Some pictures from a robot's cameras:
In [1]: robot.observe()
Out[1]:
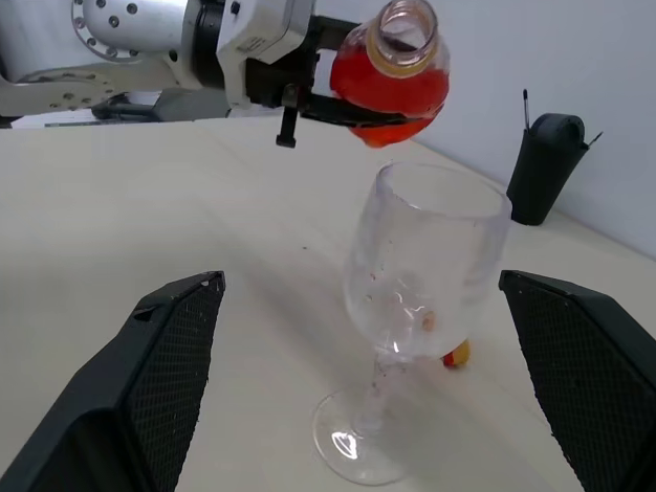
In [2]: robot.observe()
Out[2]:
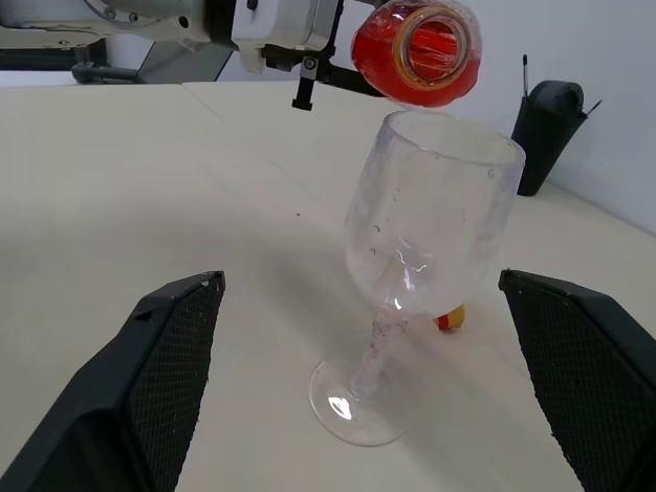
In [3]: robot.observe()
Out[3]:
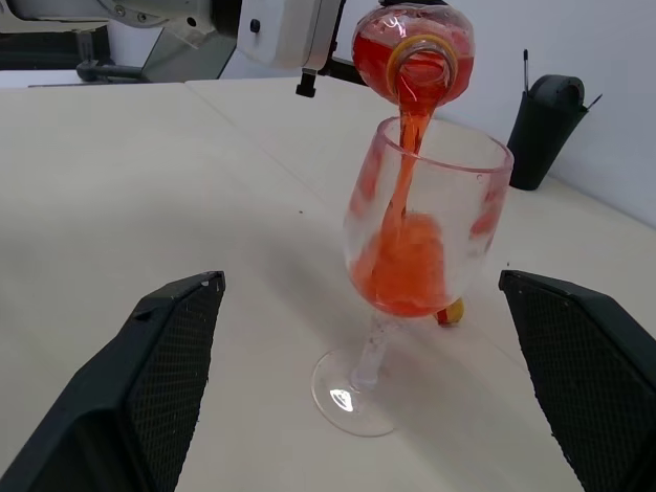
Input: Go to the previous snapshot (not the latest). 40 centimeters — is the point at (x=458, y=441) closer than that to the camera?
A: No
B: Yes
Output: B: Yes
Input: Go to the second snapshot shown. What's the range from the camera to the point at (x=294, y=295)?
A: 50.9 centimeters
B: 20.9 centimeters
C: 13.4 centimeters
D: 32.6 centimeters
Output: D: 32.6 centimeters
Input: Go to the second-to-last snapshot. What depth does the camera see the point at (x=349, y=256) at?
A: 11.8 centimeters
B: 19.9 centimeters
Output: B: 19.9 centimeters
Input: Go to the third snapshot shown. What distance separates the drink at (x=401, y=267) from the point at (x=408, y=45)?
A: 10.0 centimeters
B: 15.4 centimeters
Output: A: 10.0 centimeters
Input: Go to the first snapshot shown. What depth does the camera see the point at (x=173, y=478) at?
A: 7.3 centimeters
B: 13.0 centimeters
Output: A: 7.3 centimeters
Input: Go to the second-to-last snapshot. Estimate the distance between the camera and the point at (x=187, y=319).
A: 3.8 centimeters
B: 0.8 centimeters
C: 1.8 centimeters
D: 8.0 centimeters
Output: D: 8.0 centimeters
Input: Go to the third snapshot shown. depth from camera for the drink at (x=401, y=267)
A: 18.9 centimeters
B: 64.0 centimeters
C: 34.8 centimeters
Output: A: 18.9 centimeters
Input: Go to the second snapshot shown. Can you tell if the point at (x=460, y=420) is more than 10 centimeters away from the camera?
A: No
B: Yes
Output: B: Yes
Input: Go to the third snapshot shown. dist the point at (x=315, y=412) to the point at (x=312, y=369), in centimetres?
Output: 3.2 centimeters
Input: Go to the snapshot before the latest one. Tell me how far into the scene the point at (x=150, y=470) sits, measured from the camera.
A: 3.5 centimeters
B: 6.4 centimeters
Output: B: 6.4 centimeters
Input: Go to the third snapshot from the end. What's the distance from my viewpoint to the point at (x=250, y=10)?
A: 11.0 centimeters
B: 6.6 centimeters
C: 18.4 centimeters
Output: C: 18.4 centimeters
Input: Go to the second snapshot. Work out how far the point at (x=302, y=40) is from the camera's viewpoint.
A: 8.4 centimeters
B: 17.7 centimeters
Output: B: 17.7 centimeters
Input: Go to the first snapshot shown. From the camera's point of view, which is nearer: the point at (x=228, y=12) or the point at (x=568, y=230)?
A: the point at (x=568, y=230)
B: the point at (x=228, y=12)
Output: B: the point at (x=228, y=12)
